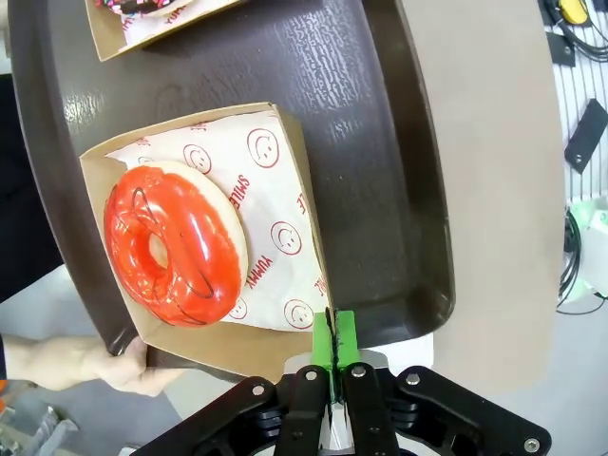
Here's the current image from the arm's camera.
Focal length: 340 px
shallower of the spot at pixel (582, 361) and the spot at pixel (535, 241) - the spot at pixel (535, 241)
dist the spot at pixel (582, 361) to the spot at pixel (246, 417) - 231.5 centimetres
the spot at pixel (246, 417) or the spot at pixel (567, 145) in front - the spot at pixel (246, 417)
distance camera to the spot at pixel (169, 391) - 187.8 centimetres
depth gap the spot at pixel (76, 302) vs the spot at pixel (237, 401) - 163.1 centimetres
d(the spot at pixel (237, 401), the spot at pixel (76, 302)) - 214.2 centimetres
